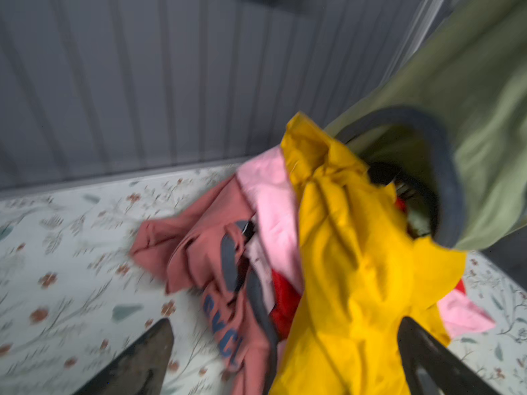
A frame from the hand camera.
How far is the dusty-rose garment at (182, 267) from my fingertips? (Unit: centimeters) Digits only. 21.2
Is the pointing axis of your fingers within 2 cm of the cloth at (262, 175)? No.
left or right of the jaws: the mustard-yellow garment at (377, 276) right
How much does the wrist need to advance for the fingertips to be even with the mustard-yellow garment at (377, 276)? (Unit: centimeters) Digits only. 9.1
How far is the red garment at (287, 297) displaced sideways from the gripper fingers? (Unit: centimeters) Digits only. Count right as positive. 0.6
i need the depth for the cloth at (262, 175)
(Unit: centimeters) Digits only. 33.9
Along the tool's pointing axis, how far past the tip is the red garment at (287, 297)? (Unit: centimeters) Digits only. 13.0
